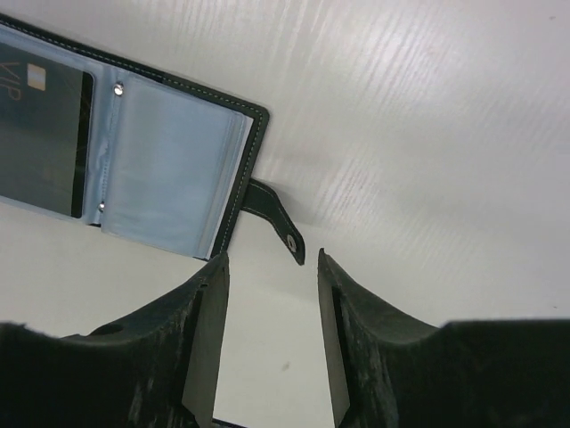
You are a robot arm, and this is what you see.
Q1. Tell me the distance from the viewpoint to the surface at (151, 263). (in centimetres) No need to be exact. Answer in JSON.
A1. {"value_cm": 23}

Q2. Find the distance between the surface at (125, 30) and the camera. (in centimetres) No need to be exact. Answer in JSON.
A2. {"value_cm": 17}

Q3. Less than 2.2 centimetres from the camera: is that where the surface at (104, 391) is? Answer in JSON.
A3. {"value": false}

Q4. How far off is the surface at (41, 211) from whoever took this picture? (in centimetres) No need to be exact. Answer in JSON.
A4. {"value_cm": 21}

Q5. Which is further off, the surface at (320, 390) or the surface at (285, 145)? Answer in JSON.
A5. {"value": "surface at (320, 390)"}

